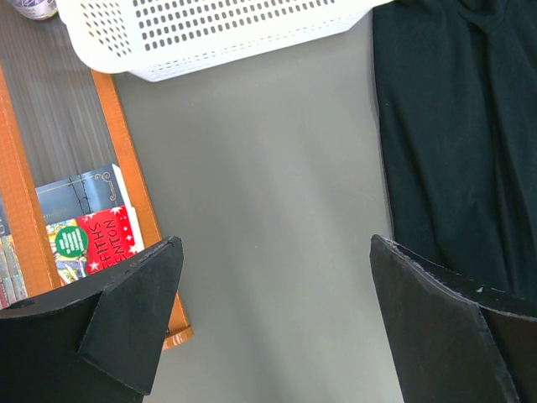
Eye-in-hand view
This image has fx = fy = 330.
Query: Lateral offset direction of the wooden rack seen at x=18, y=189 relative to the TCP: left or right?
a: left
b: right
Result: a
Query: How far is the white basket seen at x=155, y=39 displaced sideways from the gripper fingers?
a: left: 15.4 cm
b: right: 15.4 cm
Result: a
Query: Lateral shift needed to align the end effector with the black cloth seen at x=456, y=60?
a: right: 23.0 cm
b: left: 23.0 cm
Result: a
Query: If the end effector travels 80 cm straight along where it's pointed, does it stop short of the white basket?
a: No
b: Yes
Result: a
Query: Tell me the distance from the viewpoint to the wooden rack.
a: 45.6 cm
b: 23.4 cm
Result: b
